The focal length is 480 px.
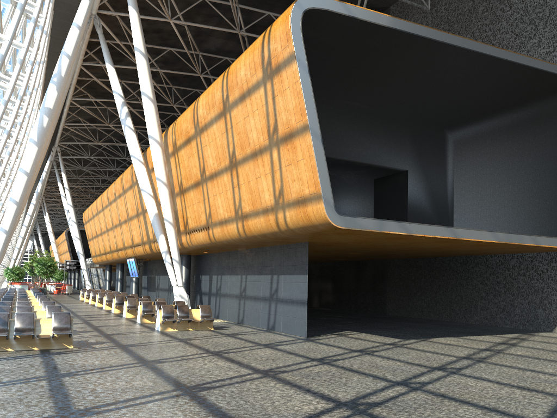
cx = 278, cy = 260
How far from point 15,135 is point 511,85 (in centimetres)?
1706

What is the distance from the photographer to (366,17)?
469 inches

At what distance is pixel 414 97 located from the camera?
17.4 metres

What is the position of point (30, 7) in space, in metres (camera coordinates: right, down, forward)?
(-6.13, -6.28, 11.87)

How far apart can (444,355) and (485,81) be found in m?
9.74

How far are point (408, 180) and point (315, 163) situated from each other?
1038cm

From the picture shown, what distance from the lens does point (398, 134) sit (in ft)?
65.9

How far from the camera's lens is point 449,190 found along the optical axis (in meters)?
21.4

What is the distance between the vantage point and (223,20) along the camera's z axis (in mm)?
29456

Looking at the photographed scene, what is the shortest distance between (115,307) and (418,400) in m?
19.8

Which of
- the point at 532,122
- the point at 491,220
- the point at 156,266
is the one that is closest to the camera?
the point at 532,122

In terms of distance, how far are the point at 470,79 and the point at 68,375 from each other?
48.6 ft

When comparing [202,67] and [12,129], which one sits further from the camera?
[202,67]

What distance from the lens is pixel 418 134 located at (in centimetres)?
2064

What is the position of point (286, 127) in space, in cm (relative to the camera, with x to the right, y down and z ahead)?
(19, -328, 1180)

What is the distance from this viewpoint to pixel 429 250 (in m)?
17.9

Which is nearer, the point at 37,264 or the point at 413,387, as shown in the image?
the point at 413,387

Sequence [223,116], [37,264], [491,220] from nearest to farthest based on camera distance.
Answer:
[223,116] < [491,220] < [37,264]

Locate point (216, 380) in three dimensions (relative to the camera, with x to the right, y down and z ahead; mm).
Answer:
(-1076, 2083, 8357)

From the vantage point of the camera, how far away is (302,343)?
13.8 m

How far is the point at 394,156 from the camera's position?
19951 mm

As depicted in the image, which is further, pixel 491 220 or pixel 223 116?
pixel 491 220

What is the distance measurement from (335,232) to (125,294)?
842 inches
